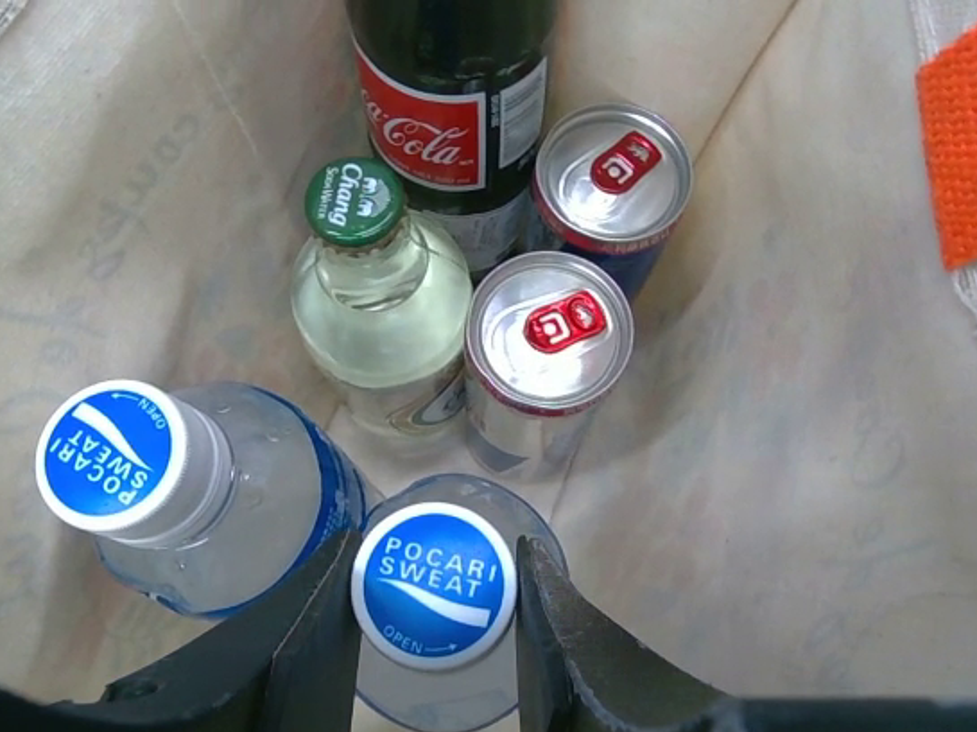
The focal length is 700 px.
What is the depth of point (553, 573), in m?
0.120
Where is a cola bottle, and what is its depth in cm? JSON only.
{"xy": [452, 70], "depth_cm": 18.7}
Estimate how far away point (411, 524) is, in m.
0.123
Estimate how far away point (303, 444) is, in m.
0.173
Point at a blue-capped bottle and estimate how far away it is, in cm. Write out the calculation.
Position in the image: (432, 578)
Edge pixels: (353, 571), (511, 626)
Apparent size = √((511 - 353)² + (626 - 571)²) = 167 px
True size ≈ 2.8 cm
Distance from the camera = focal length · true size / apparent size = 700 · 2.8 / 167 = 11.7 cm
